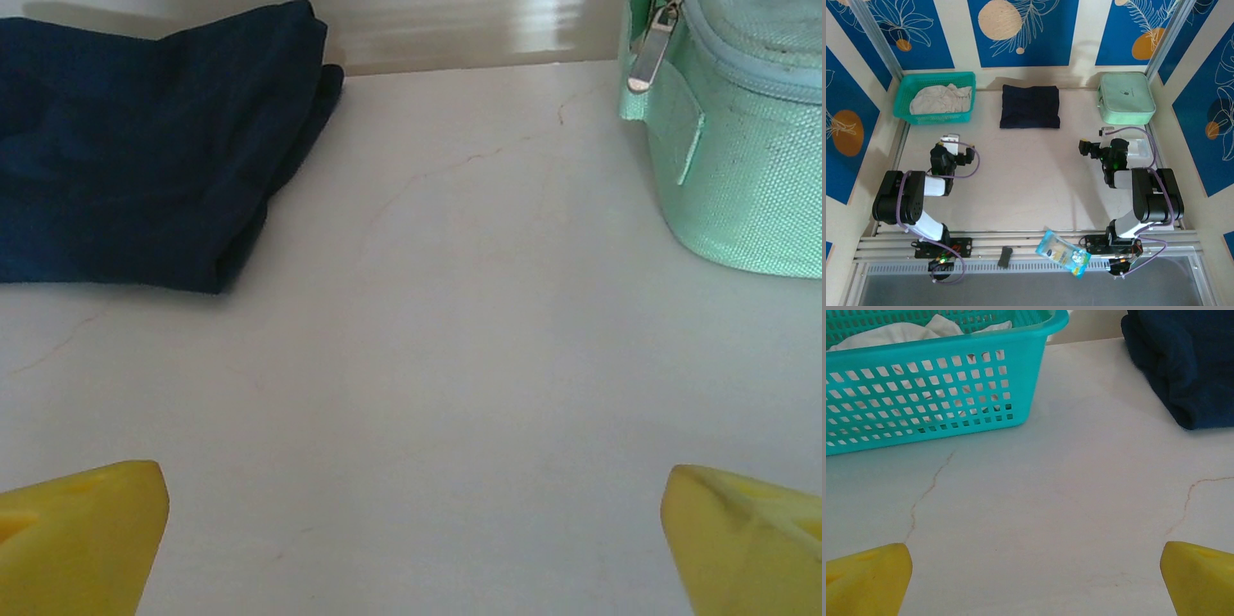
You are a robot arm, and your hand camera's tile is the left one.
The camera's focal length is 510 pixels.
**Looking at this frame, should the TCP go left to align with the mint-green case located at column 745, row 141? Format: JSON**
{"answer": false}

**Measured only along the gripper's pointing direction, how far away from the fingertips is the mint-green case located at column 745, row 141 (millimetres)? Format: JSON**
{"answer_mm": 120}

